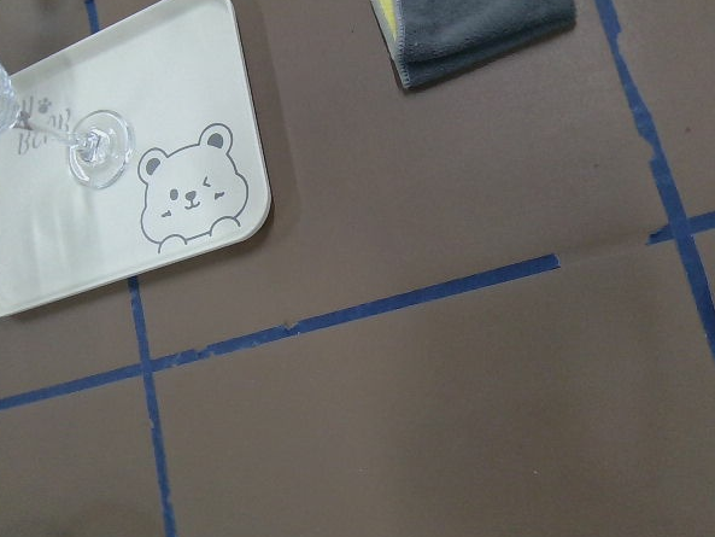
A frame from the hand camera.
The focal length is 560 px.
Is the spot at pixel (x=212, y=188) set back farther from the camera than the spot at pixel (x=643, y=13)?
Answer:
Yes.
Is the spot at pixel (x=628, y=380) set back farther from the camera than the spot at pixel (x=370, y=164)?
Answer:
No.
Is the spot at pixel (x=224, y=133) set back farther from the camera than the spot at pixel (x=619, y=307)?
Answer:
Yes.
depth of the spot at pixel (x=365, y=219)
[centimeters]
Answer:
40.3
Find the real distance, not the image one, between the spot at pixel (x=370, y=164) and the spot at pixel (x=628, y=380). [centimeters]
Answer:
22.1
